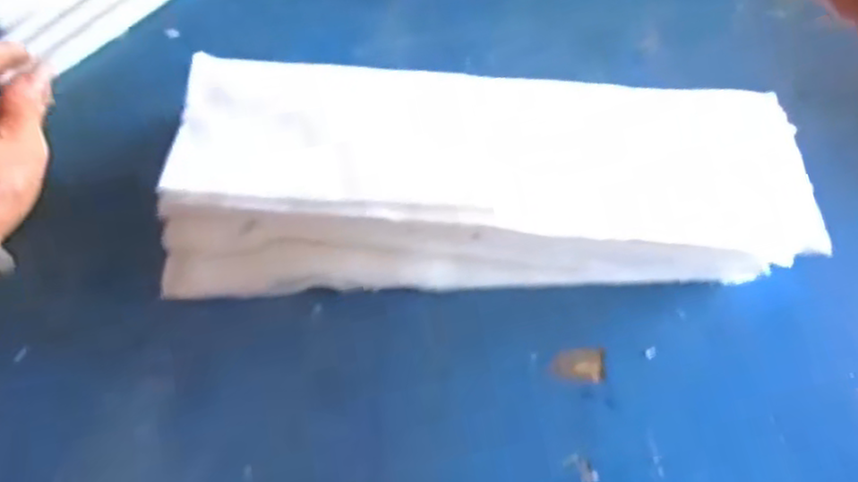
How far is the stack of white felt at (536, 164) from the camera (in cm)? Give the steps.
Opposite edges: (158, 177), (810, 177)
Actual size ≈ 38.3 cm
Size in the image = 810 - 158 = 652 px
Focal length ≈ 680 px
Depth = focal length × actual size / size in the image = 680 × 38.3 / 652 = 39.9 cm
